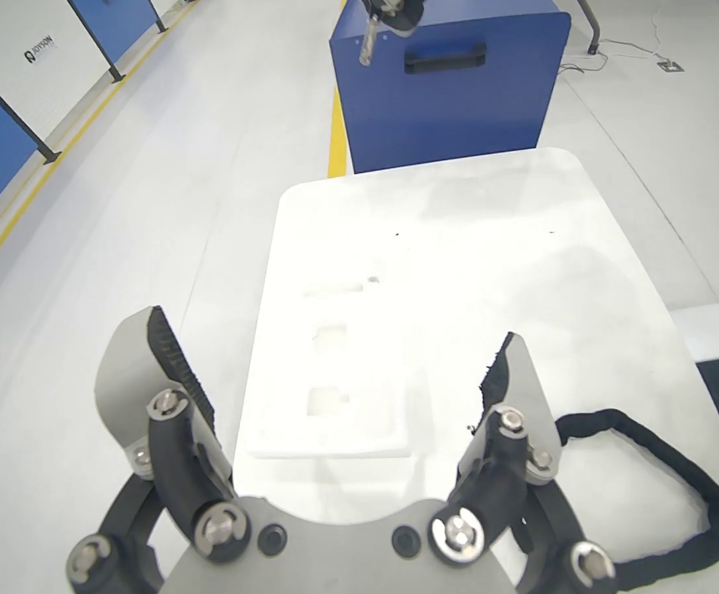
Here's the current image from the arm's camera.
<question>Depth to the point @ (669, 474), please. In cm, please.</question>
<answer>Approximately 32 cm</answer>
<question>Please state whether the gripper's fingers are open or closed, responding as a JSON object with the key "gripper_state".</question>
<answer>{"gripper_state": "open"}</answer>
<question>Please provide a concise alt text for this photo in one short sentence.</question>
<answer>A two-fingered robotic gripper faces a white table in a clean indoor facility.</answer>
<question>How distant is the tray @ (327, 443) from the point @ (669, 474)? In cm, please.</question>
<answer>Approximately 38 cm</answer>
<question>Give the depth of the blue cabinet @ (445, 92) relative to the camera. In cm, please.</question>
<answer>Approximately 63 cm</answer>
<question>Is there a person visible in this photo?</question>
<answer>No, no person is visible.</answer>
